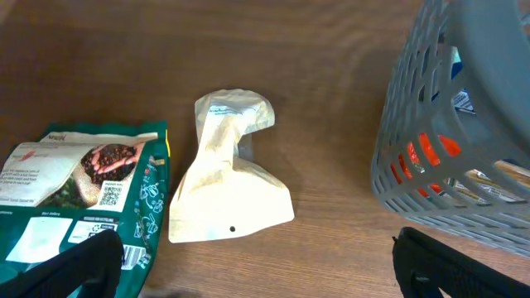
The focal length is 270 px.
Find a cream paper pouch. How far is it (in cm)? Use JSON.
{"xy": [230, 202], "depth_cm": 31.5}
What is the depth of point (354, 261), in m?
0.320
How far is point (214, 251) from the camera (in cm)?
33.1
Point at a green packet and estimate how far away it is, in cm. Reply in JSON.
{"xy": [85, 178], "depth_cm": 30.0}
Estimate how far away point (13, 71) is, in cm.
44.4
